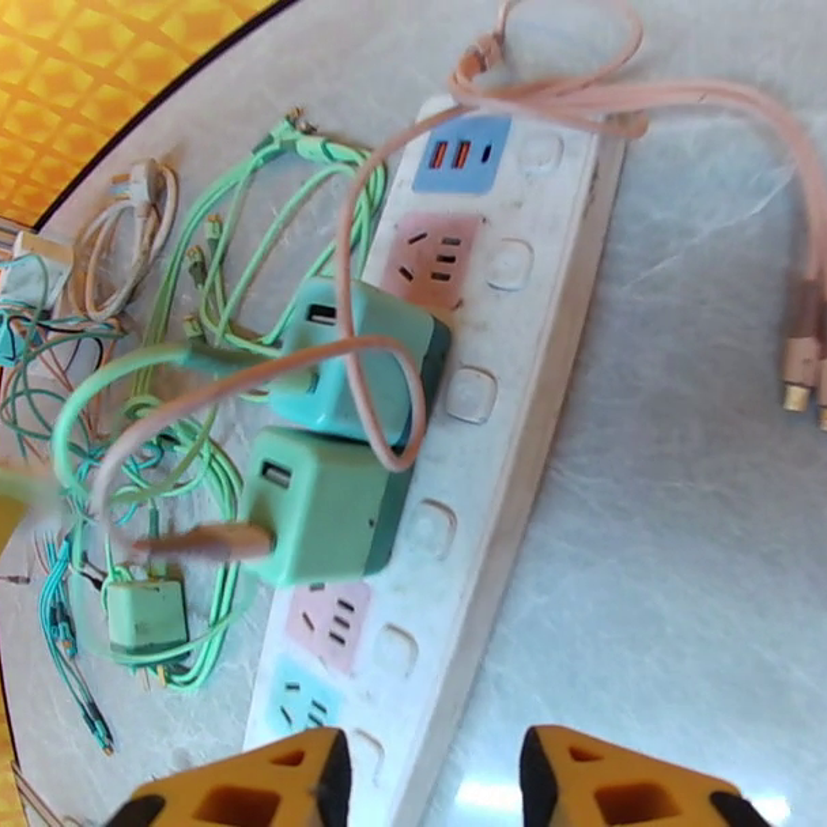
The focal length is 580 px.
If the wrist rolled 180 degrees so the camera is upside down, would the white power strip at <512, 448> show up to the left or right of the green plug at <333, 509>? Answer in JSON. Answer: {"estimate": "left"}
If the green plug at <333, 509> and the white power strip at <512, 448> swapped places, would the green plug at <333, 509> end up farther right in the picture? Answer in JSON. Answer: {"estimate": "yes"}
